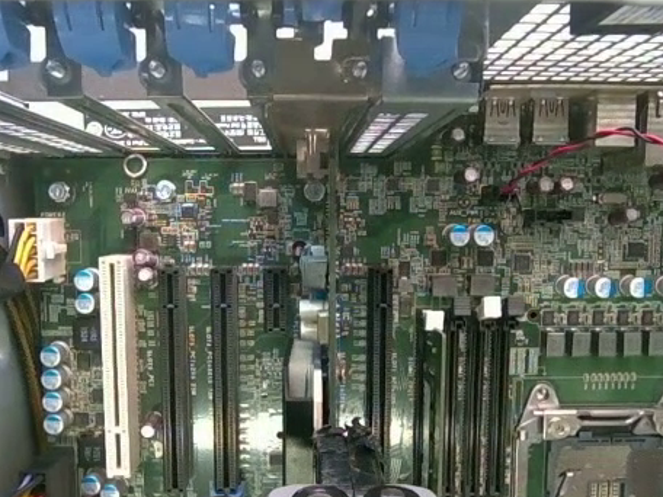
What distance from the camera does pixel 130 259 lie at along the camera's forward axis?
0.22 metres

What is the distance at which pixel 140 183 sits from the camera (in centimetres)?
22.2

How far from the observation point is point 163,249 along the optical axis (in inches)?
8.79

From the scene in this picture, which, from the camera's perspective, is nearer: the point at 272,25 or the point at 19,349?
the point at 272,25

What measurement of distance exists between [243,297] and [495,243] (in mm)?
102

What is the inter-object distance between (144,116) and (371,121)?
5.8 cm

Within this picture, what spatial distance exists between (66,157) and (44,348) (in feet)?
0.25

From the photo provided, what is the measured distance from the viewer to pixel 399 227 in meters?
0.23

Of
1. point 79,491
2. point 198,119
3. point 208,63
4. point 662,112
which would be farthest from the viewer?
point 79,491

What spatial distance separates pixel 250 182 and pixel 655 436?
0.20m

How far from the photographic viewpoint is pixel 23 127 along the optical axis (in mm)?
149

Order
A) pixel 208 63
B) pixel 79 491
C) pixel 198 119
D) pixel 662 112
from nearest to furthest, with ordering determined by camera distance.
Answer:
pixel 208 63, pixel 198 119, pixel 662 112, pixel 79 491

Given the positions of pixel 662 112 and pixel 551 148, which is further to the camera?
pixel 551 148

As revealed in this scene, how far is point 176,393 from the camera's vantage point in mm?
224

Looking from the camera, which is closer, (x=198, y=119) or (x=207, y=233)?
(x=198, y=119)

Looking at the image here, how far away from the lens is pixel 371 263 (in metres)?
0.23

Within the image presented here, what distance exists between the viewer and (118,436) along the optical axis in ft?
0.71

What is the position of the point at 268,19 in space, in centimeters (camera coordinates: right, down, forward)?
(-1.2, -4.4, 11.2)

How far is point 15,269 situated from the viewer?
0.18m

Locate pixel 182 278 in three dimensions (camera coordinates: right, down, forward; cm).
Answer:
(-5.8, 1.2, 22.1)

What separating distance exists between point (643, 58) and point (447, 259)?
9.7 cm

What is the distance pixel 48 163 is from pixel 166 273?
0.06 m

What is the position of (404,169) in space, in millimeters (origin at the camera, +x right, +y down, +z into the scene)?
(28, -31, 227)
